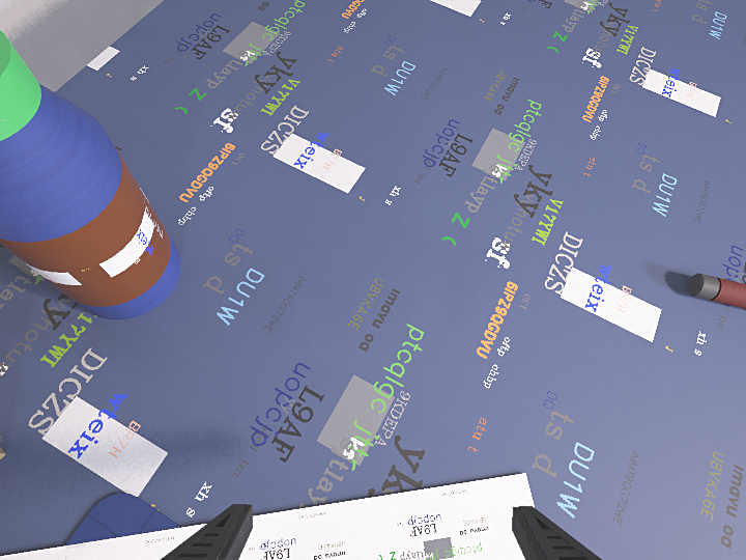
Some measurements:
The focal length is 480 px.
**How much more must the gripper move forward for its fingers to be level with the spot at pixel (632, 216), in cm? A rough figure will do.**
Estimated 13 cm.

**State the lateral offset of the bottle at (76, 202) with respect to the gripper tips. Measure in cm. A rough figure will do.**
9 cm to the left to line up with the bottle at (76, 202).

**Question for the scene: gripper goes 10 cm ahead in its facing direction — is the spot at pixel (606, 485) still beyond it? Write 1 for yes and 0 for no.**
0

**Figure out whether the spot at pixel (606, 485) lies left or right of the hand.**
Hmm, right.

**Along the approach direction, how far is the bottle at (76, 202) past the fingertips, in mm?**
About 22 mm, forward only.

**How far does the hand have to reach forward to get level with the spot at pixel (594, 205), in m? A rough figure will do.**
0.13 m more.

